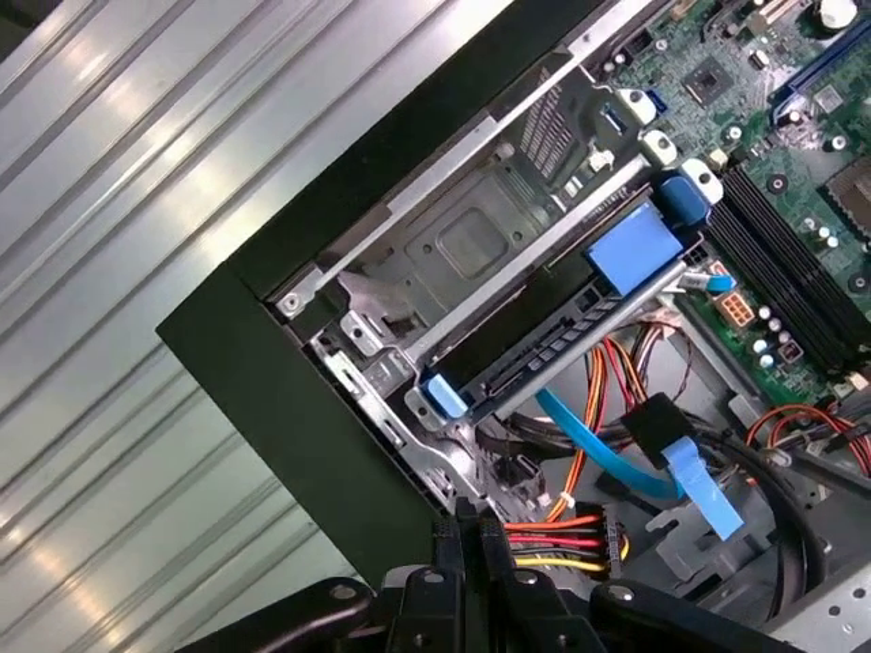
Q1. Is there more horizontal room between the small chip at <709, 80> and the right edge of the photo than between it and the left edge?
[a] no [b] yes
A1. a

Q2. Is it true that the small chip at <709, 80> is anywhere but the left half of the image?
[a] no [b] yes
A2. b

